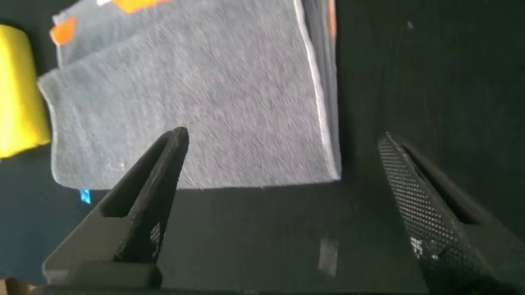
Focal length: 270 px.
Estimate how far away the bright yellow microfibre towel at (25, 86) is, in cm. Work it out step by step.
Real size ≈ 15.2 cm
Edges: (25, 34), (25, 149)
Size in the image = 149 − 34 = 115 px
Depth = focal length × real size ÷ size in the image = 270 × 15.2 ÷ 115 = 35.7 cm
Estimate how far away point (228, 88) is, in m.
0.219
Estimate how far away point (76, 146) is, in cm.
31.5
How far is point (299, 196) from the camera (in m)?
0.216
